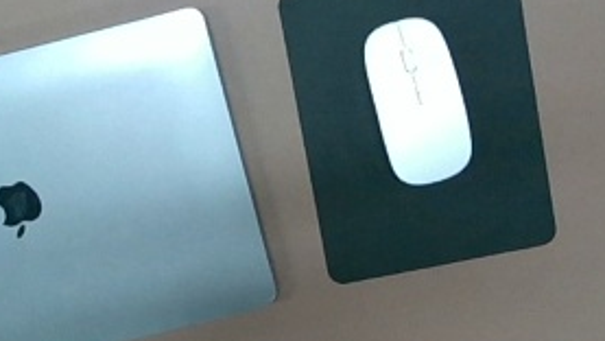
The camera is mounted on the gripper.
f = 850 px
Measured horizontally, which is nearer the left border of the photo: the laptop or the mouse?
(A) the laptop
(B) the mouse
A
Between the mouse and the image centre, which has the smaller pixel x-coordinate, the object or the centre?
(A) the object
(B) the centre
B
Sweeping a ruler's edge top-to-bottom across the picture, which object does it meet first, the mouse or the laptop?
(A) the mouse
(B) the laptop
A
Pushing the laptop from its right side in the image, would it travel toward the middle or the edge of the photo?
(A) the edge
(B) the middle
A
